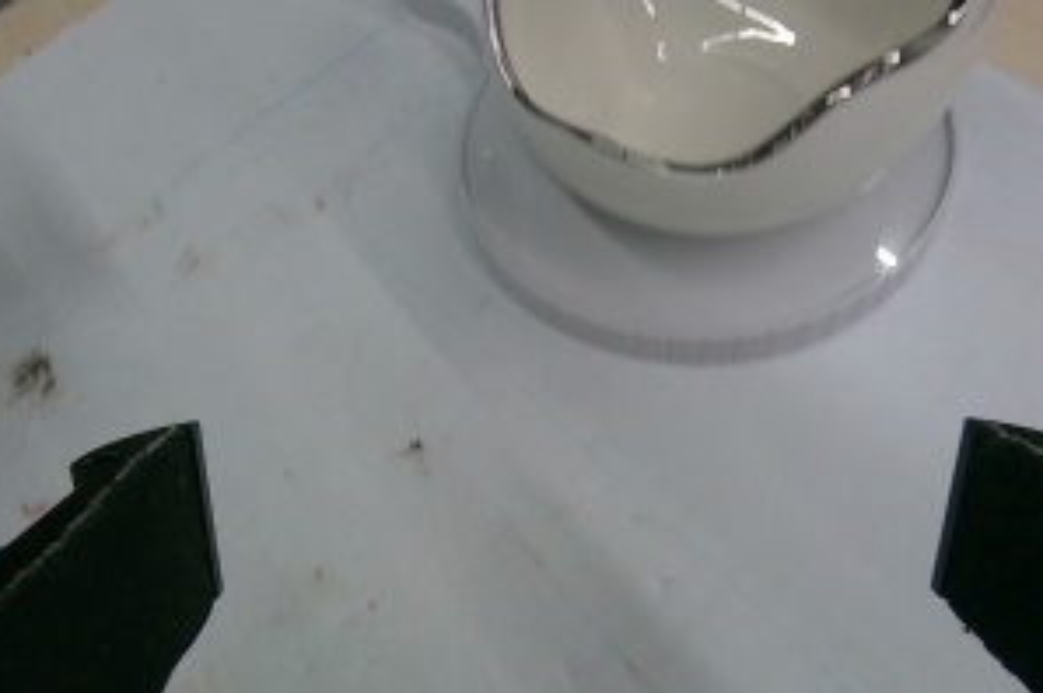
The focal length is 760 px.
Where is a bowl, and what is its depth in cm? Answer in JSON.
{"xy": [719, 113], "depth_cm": 26.5}
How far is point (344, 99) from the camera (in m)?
0.32
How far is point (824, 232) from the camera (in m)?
0.24
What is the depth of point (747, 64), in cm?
26.9
